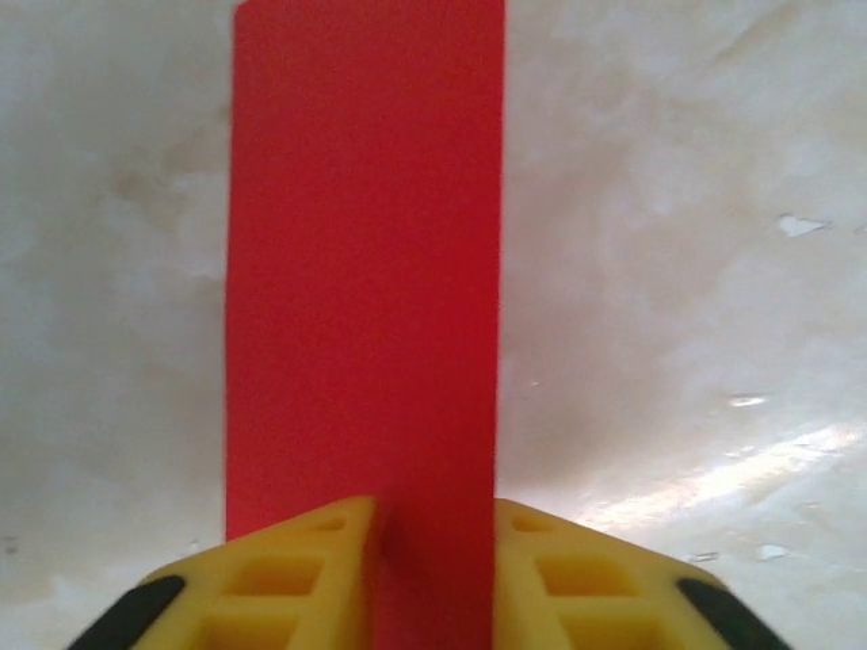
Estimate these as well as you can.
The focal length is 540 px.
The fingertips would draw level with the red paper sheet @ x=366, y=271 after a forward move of 2.8cm.
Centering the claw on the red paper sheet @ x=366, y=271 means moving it 1.2cm to the left and 3.7cm up.
